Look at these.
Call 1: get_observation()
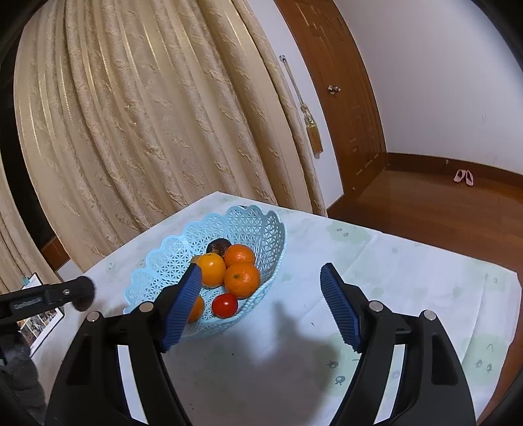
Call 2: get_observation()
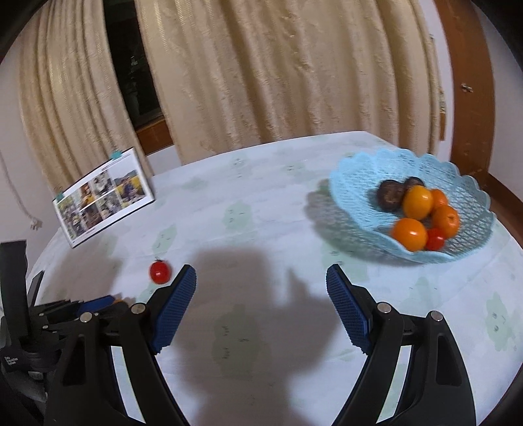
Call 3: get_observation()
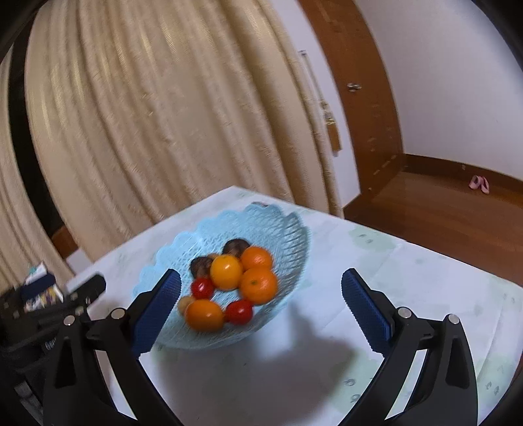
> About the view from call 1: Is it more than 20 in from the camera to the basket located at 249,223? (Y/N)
N
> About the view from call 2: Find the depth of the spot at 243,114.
27.4 in
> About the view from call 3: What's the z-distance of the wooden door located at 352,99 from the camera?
47.1 in
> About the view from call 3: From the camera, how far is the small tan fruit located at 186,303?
7.7 in
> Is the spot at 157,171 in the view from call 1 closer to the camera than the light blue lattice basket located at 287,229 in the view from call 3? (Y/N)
N
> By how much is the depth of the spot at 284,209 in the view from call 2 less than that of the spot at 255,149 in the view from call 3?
21.5 in
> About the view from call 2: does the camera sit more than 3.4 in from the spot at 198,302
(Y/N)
Y
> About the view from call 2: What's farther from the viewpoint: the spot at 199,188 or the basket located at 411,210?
The spot at 199,188
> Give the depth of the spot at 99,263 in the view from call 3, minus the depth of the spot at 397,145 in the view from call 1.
-53.2 in
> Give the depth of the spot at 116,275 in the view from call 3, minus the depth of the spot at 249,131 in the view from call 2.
-14.5 in
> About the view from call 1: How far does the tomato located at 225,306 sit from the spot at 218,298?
0.5 in
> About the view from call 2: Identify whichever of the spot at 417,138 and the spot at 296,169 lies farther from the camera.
The spot at 417,138
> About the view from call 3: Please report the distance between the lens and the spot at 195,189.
27.7 in
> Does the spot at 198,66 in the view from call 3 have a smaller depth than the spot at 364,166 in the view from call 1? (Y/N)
Y
